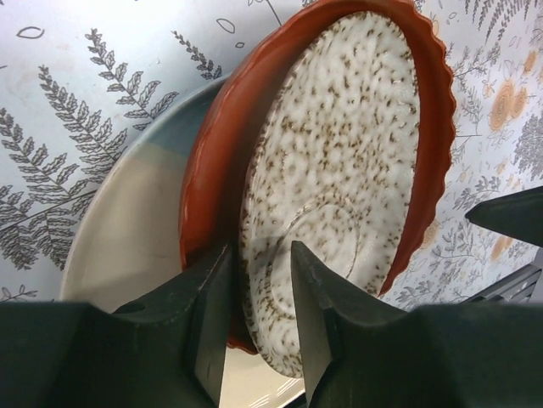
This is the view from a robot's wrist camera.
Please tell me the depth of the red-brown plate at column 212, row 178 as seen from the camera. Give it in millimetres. 120mm
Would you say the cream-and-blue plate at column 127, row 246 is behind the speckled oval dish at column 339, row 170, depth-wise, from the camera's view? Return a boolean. False
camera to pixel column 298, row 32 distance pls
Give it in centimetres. 12.0cm
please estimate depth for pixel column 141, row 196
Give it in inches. 4.9in
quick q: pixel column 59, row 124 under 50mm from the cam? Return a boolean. False
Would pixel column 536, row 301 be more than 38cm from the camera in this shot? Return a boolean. True
